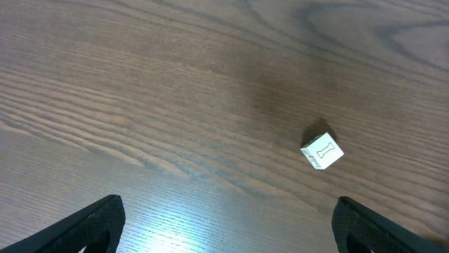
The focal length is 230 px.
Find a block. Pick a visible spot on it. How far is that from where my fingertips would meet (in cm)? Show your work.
Where the fingertips would meet: pixel (224, 207), depth ≈ 9.5 cm
Block: pixel (321, 150), depth ≈ 25.3 cm
Forward = object depth - fingertip depth = 25.3 - 9.5 = 15.8 cm
Right of the fingertips ≈ 10.7 cm
Down from the fingertips ≈ -0.7 cm
Straight-line distance = sqrt(forward^2 + right^2 + down^2) = sqrt(15.8^2 + 10.7^2 + (-0.7)^2) = 19.1 cm
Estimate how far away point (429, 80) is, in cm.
29.1
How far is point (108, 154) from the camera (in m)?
0.292
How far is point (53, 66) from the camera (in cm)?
31.4
